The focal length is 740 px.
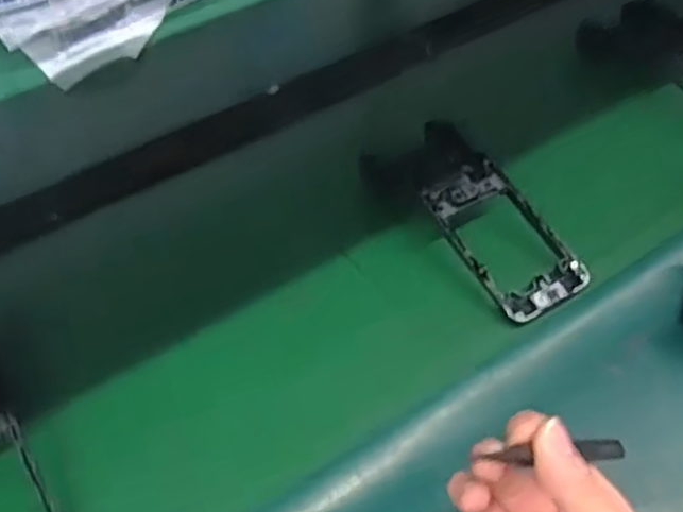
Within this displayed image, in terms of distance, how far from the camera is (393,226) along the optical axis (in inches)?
22.61

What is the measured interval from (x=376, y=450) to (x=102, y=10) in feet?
1.897

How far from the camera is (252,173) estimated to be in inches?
24.03

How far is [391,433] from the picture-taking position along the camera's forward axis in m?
0.440

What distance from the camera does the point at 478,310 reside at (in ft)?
1.711

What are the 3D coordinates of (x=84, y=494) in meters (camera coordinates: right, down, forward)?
(-0.149, 0.137, 0.415)

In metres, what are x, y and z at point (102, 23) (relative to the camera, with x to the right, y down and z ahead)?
(-0.260, -0.251, 0.773)

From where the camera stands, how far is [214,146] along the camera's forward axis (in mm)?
680

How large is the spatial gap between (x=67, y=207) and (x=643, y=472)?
1.501 ft

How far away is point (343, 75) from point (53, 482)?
17.85 inches

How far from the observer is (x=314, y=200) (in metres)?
0.592

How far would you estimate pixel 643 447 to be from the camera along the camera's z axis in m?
0.441

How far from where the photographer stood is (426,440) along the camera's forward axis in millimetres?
435

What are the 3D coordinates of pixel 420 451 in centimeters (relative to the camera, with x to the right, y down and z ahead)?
(4.3, 11.2, 43.0)

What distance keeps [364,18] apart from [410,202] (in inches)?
26.18

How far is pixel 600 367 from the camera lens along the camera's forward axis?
476mm
